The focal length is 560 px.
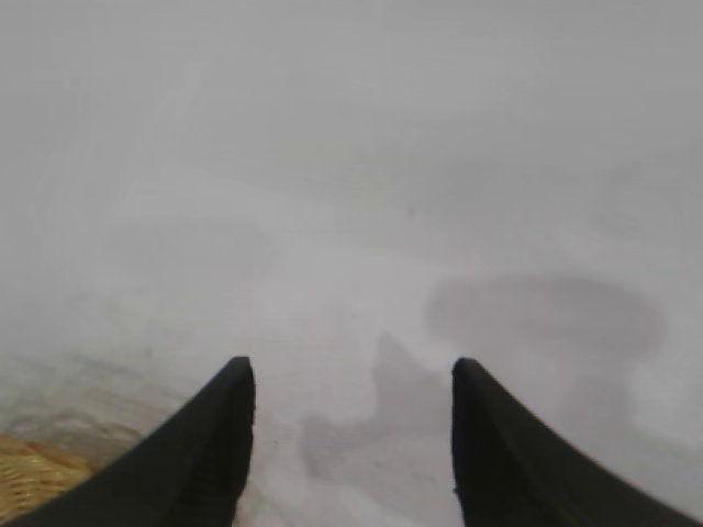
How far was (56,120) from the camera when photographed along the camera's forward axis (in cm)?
38.3

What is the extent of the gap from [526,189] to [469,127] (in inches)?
1.74

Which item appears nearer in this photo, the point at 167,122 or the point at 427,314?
the point at 427,314

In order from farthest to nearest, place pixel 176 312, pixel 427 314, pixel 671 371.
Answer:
pixel 176 312, pixel 427 314, pixel 671 371

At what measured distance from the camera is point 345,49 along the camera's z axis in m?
0.323

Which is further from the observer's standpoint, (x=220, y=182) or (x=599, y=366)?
(x=220, y=182)

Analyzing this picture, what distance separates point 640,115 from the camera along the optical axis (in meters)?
0.263

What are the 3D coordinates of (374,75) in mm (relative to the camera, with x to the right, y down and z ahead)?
(10, -98, 313)

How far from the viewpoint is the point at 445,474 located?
0.256m

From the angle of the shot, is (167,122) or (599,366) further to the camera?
(167,122)

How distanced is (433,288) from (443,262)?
13mm

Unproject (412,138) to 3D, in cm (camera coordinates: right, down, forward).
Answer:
(3.0, -6.0, 29.7)

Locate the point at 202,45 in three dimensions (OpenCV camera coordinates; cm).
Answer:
(-9.6, -13.0, 35.8)

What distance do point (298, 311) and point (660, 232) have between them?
0.175m

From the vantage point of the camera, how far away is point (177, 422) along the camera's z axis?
9.1 centimetres

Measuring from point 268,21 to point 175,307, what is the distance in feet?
0.594

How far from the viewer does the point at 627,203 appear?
0.256m

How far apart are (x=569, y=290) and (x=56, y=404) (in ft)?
0.941

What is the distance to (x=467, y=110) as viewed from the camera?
0.291 m

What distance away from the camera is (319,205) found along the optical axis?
0.306 metres

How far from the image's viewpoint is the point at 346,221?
29.9cm

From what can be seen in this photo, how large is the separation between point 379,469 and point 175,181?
202 mm

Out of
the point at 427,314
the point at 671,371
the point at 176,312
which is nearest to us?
the point at 671,371
